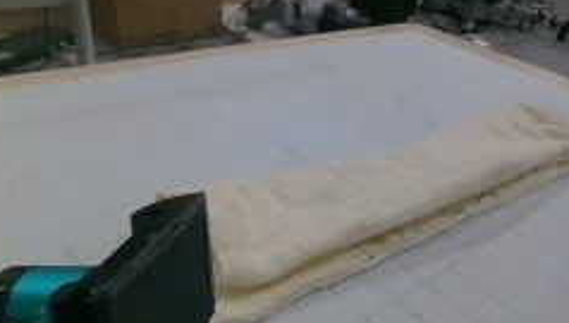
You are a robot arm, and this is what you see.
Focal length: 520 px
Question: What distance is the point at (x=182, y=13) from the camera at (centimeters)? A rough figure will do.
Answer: about 251cm

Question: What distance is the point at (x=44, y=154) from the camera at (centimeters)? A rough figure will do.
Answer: about 32cm

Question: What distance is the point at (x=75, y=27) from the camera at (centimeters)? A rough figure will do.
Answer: about 191cm

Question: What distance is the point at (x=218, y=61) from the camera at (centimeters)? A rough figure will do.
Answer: about 48cm

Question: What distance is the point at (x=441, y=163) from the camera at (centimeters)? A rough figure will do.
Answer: about 30cm

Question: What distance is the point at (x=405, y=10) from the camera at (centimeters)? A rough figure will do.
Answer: about 150cm

